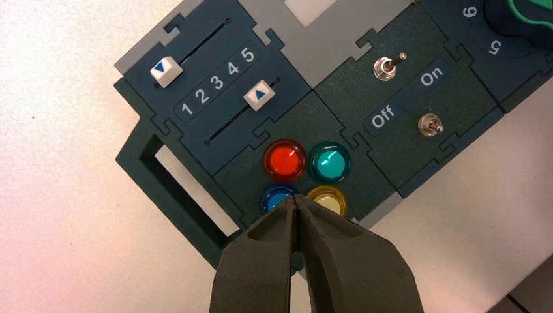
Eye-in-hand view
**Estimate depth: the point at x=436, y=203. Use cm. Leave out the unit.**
30.3

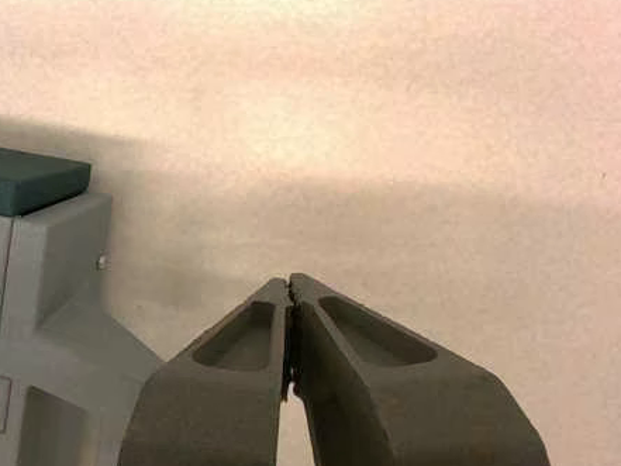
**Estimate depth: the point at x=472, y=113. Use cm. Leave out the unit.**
25.4

